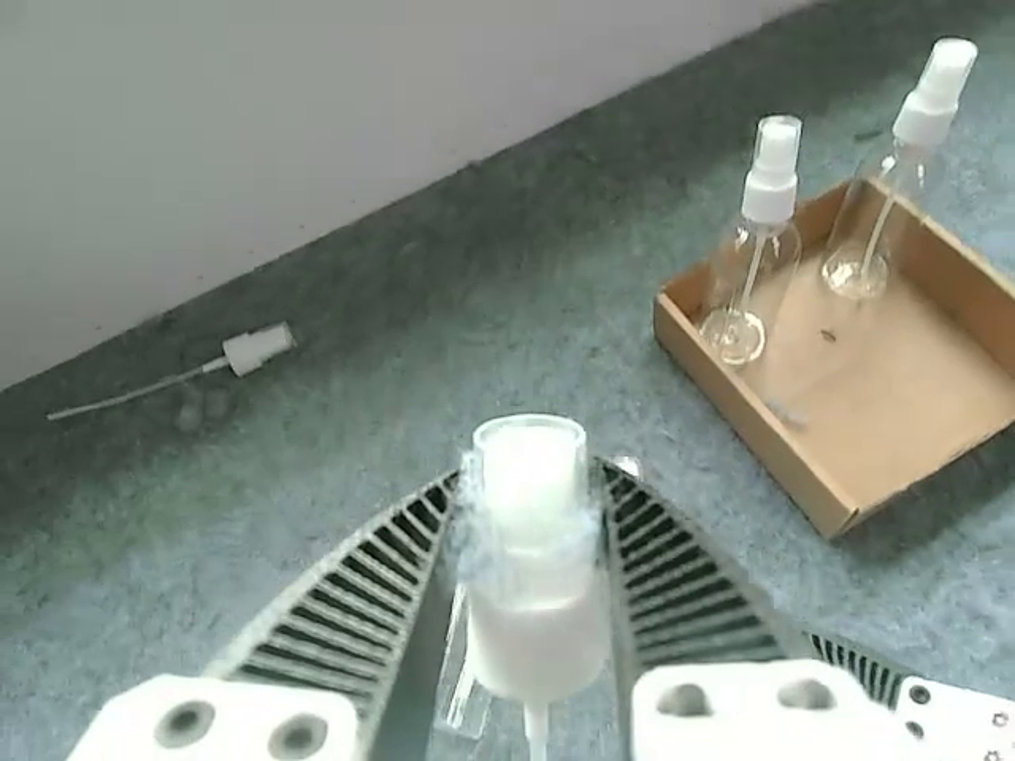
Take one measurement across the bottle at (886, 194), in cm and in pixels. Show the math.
Actual size ≈ 15.4 cm
Edge pixels: (840, 293), (960, 39)
Apparent size = √((960 - 840)² + (293 - 39)²) = 281 px
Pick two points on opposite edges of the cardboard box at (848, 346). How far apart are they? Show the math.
Actual size ≈ 15.9 cm
Edge pixels: (731, 423), (982, 260)
Apparent size = √((982 - 731)² + (423 - 260)²) = 299 px
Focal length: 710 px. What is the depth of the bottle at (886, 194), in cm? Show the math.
Depth = focal length · actual size / apparent size = 710 · 15.4 / 281 = 38.9 cm
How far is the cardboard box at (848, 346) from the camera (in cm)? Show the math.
Depth = focal length · actual size / apparent size = 710 · 15.9 / 299 = 37.8 cm
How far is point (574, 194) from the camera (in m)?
0.49
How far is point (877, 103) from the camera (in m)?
0.51
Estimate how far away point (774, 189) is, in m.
0.32
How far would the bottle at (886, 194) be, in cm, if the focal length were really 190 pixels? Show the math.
Depth = focal length · actual size / apparent size = 190 · 15.4 / 281 = 10.4 cm
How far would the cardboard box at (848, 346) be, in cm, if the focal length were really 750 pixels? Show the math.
Depth = focal length · actual size / apparent size = 750 · 15.9 / 299 = 39.9 cm
